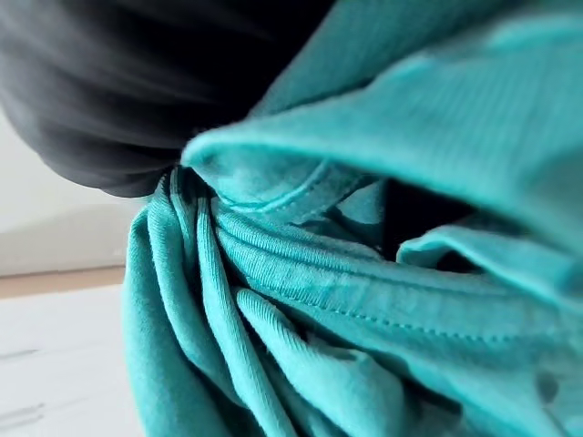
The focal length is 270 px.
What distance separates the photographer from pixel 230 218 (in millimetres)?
67

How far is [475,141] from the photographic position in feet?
0.130

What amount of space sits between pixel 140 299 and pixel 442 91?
76 mm

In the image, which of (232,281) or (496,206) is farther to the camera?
(232,281)

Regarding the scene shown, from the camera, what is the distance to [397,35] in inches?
1.60

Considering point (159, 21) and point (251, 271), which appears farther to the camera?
point (251, 271)

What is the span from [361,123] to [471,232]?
0.029 meters

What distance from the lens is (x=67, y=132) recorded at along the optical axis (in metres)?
0.055

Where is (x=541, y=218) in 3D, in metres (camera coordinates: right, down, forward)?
(0.038, -0.002, 0.041)

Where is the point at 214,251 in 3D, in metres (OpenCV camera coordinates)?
(-0.017, 0.005, 0.066)

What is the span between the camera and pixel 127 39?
3.8cm

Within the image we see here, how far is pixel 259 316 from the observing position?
62 millimetres

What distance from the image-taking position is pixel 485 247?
0.159 feet

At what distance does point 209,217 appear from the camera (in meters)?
0.069

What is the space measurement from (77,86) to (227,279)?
4.6cm

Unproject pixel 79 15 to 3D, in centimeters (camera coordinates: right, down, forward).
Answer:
(-2.6, -2.7, 3.5)

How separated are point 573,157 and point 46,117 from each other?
8.7 centimetres

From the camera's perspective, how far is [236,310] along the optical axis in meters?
0.064

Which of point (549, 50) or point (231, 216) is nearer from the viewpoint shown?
point (549, 50)

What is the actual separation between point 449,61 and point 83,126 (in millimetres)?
64
